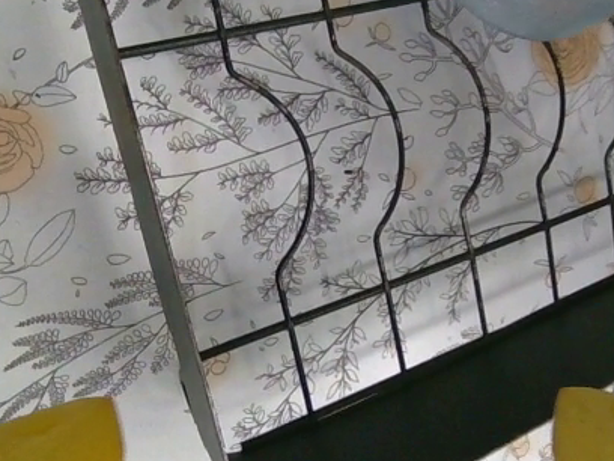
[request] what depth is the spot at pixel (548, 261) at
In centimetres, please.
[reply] Around 25.6 cm
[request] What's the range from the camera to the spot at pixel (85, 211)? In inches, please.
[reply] Around 7.2 in
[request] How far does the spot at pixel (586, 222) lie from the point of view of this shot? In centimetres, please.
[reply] Around 26.1 cm
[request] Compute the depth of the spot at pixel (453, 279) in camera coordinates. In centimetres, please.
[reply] Around 23.8 cm
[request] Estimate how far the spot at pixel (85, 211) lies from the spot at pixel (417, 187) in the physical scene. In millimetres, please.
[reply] Around 120 mm
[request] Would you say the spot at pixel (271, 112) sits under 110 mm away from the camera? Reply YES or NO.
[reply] NO
